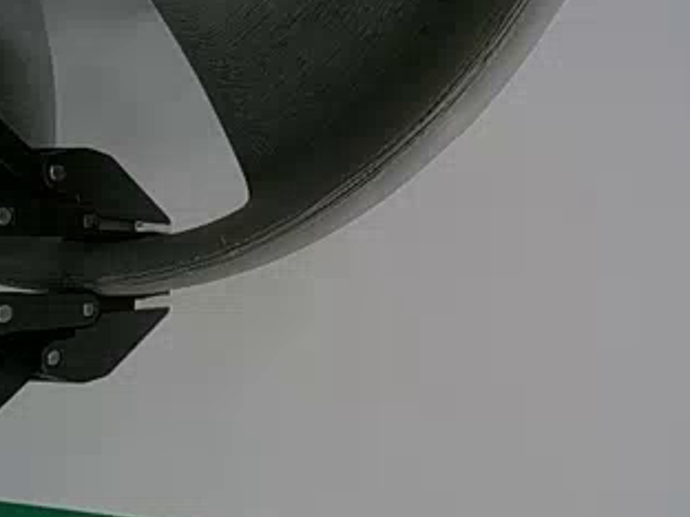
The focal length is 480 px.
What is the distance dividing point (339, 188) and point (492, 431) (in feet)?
0.592

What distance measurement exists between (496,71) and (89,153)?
0.309ft

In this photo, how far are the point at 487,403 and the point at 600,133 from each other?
143 mm

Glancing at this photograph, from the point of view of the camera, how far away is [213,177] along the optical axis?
0.771 feet

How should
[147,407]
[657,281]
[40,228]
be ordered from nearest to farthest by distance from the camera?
1. [40,228]
2. [657,281]
3. [147,407]

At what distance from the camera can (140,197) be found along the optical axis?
0.415ft

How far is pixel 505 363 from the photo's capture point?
23.5 cm

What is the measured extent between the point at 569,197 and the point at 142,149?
0.683 feet

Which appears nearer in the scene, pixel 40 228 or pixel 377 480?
pixel 40 228

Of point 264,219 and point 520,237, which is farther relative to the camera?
point 520,237

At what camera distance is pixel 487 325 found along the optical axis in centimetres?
23.4

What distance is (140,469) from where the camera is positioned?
0.822ft

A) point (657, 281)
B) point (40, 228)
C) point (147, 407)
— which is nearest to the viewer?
point (40, 228)

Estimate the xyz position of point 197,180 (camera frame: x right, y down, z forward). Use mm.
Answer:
(-71, -38, 236)

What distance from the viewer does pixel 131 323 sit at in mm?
126

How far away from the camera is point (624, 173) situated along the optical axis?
224 mm

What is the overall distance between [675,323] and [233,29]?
23.7cm

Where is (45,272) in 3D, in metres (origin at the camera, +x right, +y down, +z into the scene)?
(-0.079, 0.004, 0.128)

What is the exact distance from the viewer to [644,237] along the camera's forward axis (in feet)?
0.741

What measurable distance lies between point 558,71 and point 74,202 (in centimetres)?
21.0

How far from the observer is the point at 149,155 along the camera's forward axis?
23.6 cm

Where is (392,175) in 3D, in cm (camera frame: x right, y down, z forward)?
(1.1, -1.9, 10.9)
